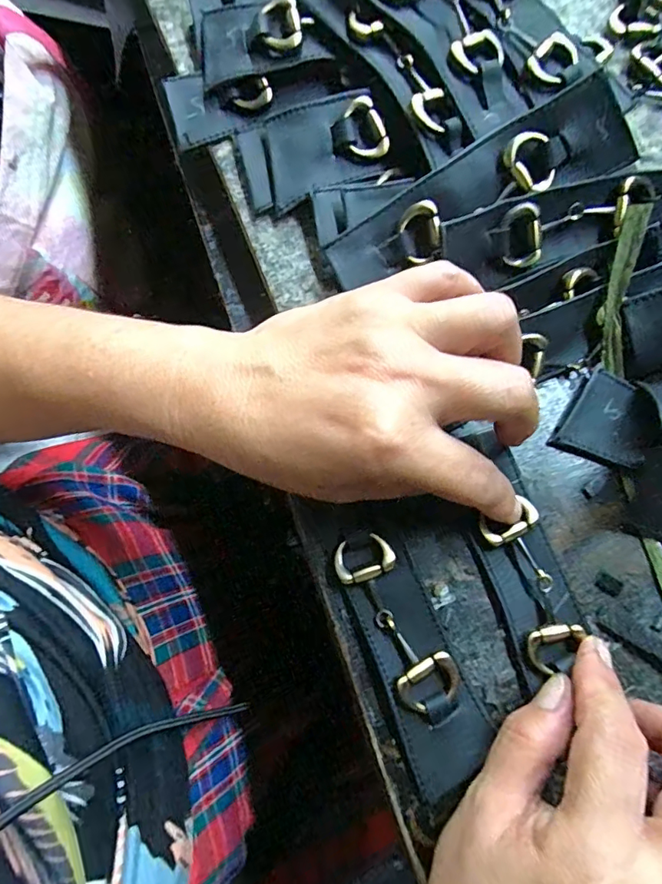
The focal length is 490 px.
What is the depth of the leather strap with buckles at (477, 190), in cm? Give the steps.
Endpoints: (326, 260), (621, 113)
True size ≈ 13.5 cm
Size in pixels = √((621 - 326)² + (260 - 113)²) = 330 px
Distance = focal length × true size / size in pixels = 490 × 13.5 / 330 = 20.0 cm
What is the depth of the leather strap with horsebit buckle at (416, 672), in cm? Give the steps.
Endpoints: (356, 506), (447, 807)
True size ≈ 13.1 cm
Size in pixels = √((447 - 356)² + (807 - 506)²) = 314 px
Distance = focal length × true size / size in pixels = 490 × 13.1 / 314 = 20.4 cm
